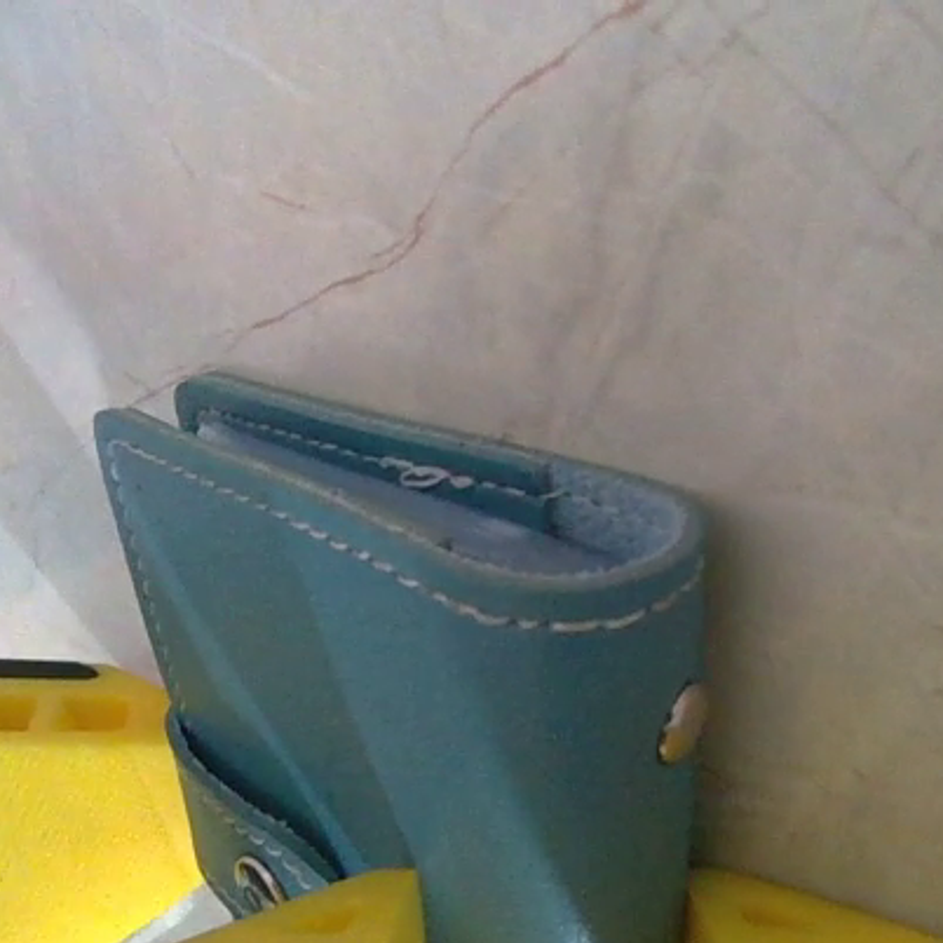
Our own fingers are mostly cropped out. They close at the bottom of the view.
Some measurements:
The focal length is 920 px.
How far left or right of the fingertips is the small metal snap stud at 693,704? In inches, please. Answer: right by 0.4 inches
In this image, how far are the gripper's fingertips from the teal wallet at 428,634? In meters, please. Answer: approx. 0.040 meters
